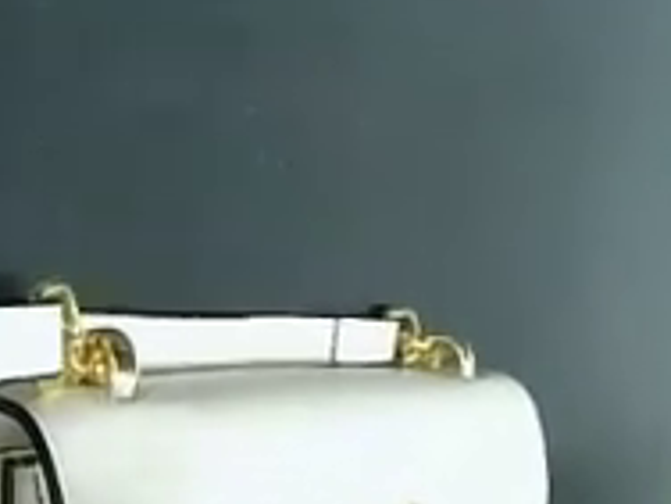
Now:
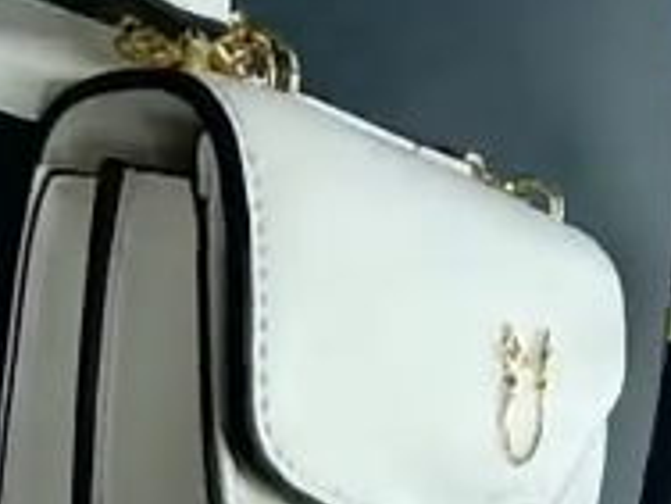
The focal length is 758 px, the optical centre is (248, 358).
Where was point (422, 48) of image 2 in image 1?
[351, 190]
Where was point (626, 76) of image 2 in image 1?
[625, 191]
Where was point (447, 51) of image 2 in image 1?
[382, 190]
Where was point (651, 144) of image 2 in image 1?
[663, 255]
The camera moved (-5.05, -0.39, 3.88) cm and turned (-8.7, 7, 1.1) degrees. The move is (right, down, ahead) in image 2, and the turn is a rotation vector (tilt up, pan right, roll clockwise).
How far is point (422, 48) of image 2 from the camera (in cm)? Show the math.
Same point in image 1: (351, 190)
Lens distortion: too large to triangulate
Depth by eye ~ 21.7 cm
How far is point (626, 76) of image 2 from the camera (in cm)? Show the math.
Same point in image 1: (625, 191)
Lens distortion: too large to triangulate
Depth by eye ~ 42.8 cm
